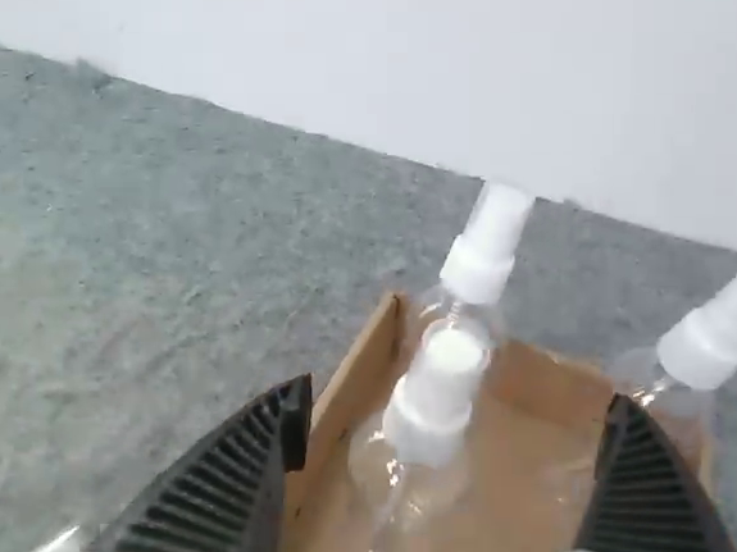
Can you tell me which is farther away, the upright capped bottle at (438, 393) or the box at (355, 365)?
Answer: The box
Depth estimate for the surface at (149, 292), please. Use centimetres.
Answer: 40.0 centimetres
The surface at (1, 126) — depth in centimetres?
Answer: 50.0 centimetres
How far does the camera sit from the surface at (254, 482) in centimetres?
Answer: 10.2 centimetres
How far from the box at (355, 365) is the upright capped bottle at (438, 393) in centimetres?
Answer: 11.4 centimetres
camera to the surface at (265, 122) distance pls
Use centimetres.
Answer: 52.8 centimetres
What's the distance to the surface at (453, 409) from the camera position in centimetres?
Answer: 20.1 centimetres
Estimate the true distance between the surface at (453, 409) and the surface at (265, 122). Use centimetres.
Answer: 39.7 centimetres
